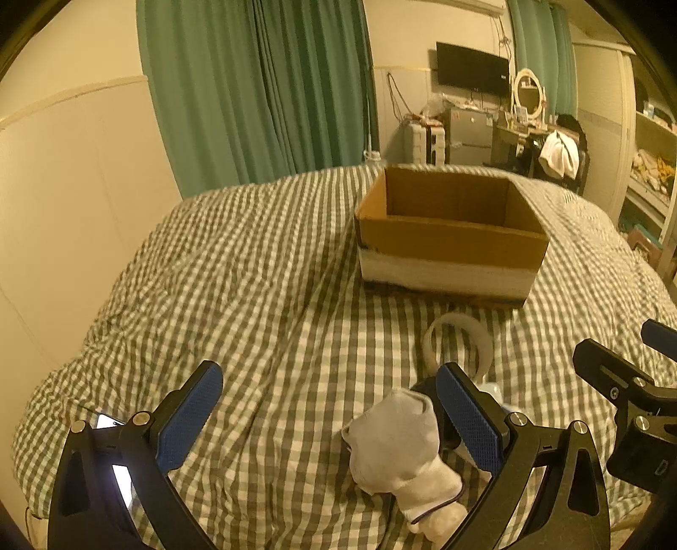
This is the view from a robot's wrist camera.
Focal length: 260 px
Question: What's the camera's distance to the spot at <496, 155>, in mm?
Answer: It's roughly 1697 mm from the lens.

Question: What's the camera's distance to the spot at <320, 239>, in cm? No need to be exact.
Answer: The camera is 45 cm from the spot at <320, 239>.

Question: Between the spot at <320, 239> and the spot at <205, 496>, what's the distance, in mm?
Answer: I'd say 417 mm.

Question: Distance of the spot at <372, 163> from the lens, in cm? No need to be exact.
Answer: Around 166 cm.

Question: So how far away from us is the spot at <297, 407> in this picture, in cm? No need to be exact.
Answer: Roughly 23 cm.

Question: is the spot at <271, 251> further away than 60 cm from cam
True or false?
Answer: False.

